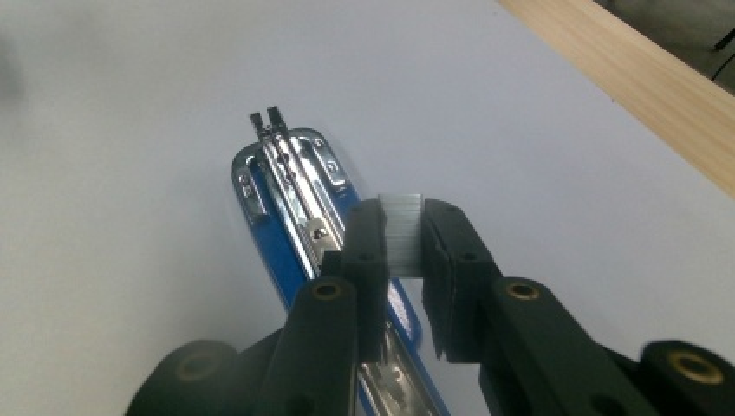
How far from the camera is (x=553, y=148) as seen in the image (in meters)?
0.221

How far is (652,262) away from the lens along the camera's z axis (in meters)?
0.183

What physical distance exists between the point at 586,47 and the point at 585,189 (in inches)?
6.36

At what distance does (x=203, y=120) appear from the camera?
9.39 inches

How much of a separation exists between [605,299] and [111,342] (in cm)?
22.9

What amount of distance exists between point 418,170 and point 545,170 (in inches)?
2.81

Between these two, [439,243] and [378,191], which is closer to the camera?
[439,243]

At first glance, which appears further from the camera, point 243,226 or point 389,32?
point 389,32

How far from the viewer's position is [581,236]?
7.53 inches

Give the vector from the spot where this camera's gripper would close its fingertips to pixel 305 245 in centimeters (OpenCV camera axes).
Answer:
(-3.5, 1.0, 5.0)

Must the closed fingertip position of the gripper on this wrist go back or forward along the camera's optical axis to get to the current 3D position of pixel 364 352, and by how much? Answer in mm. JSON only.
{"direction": "back", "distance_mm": 38}

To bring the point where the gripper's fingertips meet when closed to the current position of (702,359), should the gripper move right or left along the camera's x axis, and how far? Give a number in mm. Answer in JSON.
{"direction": "right", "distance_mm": 41}

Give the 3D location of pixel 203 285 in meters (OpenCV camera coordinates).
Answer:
(-0.080, 0.038, 0.183)

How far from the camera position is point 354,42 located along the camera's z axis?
0.898 ft

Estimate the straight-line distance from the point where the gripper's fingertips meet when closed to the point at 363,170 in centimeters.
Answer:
10.8

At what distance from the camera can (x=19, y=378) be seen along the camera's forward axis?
0.164 metres

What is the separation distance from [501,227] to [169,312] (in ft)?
0.554

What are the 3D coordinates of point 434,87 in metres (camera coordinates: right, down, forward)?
(0.044, -0.079, 0.249)

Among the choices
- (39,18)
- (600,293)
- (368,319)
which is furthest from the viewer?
(39,18)

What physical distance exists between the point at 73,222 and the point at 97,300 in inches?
2.05

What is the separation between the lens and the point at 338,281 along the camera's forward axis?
0.228ft

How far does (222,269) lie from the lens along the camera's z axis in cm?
18.7

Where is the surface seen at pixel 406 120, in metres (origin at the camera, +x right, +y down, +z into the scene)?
(0.025, -0.054, 0.234)

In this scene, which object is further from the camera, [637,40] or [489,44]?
[637,40]

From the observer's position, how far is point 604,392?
0.047 meters

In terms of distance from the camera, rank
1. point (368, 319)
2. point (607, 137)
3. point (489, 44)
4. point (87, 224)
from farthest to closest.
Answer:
point (489, 44)
point (607, 137)
point (87, 224)
point (368, 319)

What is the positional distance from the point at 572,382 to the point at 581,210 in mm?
175
